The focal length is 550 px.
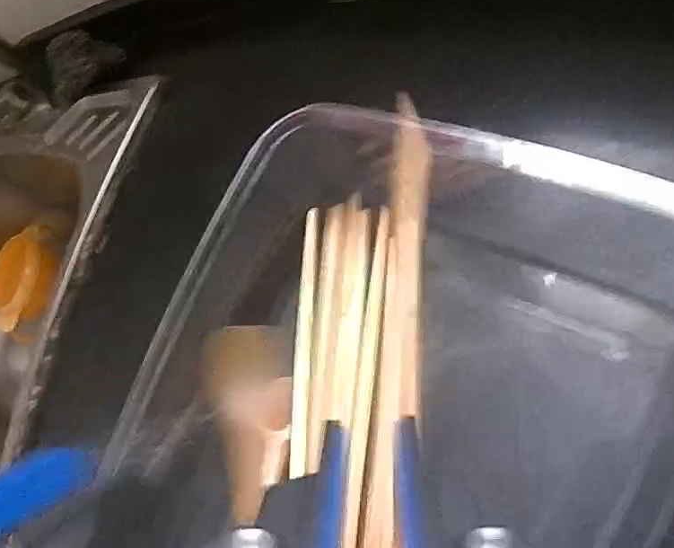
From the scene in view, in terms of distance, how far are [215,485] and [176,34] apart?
1.113 feet

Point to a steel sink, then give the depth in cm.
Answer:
(13, 272), 61.7 cm

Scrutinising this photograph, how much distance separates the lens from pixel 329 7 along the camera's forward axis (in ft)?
1.04

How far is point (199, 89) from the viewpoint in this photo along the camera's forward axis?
351 mm

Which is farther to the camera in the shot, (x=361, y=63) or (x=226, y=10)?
(x=226, y=10)

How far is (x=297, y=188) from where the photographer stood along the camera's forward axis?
241 millimetres

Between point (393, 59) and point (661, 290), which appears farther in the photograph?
point (393, 59)

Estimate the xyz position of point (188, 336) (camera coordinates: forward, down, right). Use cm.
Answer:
(22.6, 2.6, -6.3)

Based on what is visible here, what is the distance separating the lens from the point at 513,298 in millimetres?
202

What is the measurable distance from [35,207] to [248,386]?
22.49 inches

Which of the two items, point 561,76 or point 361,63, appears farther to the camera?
point 361,63

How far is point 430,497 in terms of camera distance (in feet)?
0.31

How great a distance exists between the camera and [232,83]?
1.099ft

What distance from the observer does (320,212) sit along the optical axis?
248 mm

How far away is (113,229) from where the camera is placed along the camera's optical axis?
1.131 feet

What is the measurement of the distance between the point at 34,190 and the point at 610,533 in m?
0.67

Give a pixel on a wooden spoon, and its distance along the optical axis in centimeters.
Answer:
[241, 398], 22.1 centimeters

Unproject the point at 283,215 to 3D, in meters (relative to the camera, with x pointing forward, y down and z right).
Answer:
(0.243, -0.026, -0.024)

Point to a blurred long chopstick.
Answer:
(407,218)

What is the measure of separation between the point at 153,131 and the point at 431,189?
0.23m
